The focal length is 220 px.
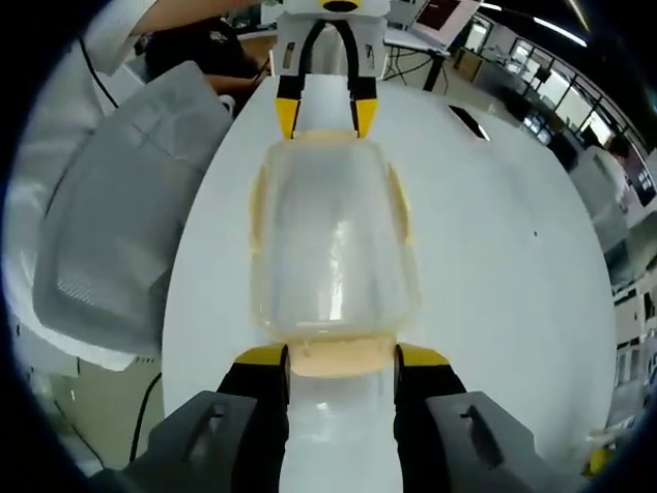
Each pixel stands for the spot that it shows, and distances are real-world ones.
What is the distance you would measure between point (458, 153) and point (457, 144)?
37mm

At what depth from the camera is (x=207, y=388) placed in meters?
0.168

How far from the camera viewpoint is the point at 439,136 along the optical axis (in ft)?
1.221

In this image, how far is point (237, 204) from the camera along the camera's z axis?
26.6 cm

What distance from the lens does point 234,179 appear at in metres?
0.286

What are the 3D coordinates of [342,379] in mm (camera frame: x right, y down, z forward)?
(12, 129, 185)

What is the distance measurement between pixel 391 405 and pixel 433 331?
93 millimetres

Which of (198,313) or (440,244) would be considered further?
(440,244)

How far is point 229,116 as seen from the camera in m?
0.353

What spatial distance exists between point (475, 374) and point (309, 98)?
0.564 metres

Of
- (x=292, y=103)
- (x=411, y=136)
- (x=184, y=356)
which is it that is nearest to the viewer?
(x=292, y=103)

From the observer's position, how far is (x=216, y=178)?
0.286 m

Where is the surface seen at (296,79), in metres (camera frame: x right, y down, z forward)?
(-0.028, -0.140, 0.143)

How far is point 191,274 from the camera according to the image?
222mm

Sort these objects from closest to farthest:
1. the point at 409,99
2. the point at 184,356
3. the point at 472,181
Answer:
the point at 184,356 → the point at 472,181 → the point at 409,99

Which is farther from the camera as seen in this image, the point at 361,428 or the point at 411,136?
the point at 411,136

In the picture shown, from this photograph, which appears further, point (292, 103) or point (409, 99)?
point (409, 99)

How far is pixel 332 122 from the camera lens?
356 millimetres

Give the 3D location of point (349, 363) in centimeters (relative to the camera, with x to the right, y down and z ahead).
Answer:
(1.2, 6.7, 11.4)

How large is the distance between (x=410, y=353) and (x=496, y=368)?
223 mm

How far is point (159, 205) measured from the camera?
9.19 inches

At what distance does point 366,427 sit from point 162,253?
32.0cm

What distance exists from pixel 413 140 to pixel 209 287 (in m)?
0.402
